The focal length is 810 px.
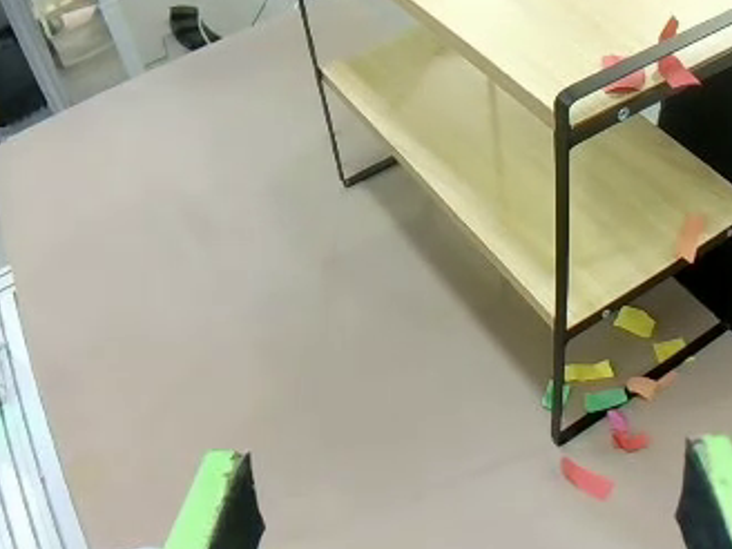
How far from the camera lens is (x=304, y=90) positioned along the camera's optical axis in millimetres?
1039

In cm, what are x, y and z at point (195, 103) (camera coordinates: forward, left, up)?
(106.4, 23.4, 22.9)

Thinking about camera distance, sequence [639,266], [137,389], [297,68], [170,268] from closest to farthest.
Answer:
[639,266]
[137,389]
[170,268]
[297,68]

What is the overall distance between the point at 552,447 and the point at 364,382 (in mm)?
181

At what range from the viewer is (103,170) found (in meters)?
1.005

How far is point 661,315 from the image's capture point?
72.6 centimetres

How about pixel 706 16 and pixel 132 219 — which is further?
pixel 132 219

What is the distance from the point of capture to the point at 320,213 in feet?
2.915

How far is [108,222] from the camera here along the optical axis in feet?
3.080

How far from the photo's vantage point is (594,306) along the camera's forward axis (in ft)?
1.805

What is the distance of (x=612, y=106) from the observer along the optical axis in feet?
1.350

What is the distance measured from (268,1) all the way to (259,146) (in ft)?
6.836

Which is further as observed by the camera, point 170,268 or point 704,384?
point 170,268

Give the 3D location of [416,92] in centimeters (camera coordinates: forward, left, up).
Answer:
(73.9, -4.6, 17.0)

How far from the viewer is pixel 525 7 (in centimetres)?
48.5

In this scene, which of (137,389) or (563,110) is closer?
(563,110)

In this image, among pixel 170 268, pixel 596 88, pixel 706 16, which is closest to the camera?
pixel 596 88

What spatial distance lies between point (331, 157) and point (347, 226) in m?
0.118

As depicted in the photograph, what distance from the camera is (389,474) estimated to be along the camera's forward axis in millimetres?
673

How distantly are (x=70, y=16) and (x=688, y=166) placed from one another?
279.8 cm

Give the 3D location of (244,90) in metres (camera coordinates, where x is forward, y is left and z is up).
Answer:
(1.060, 0.166, 0.246)

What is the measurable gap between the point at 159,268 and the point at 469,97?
0.391m

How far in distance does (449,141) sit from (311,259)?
22.6 centimetres
